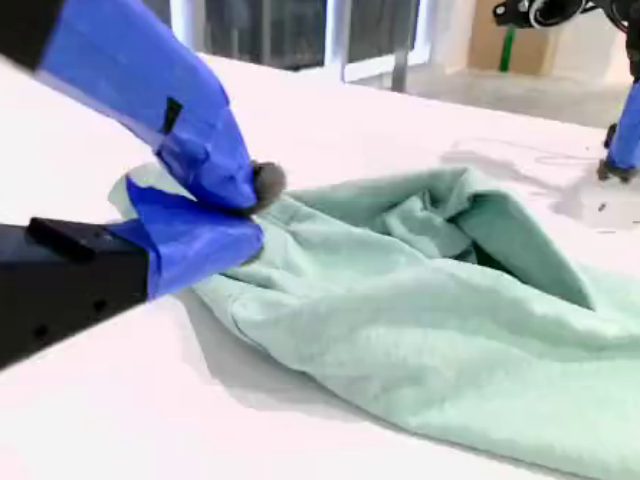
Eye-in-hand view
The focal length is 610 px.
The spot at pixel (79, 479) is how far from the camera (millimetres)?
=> That's 160 mm.
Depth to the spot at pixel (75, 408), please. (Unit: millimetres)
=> The camera is 184 mm from the spot at pixel (75, 408).
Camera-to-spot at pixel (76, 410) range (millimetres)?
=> Its depth is about 184 mm.
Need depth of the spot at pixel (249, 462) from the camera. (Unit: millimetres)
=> About 169 mm.
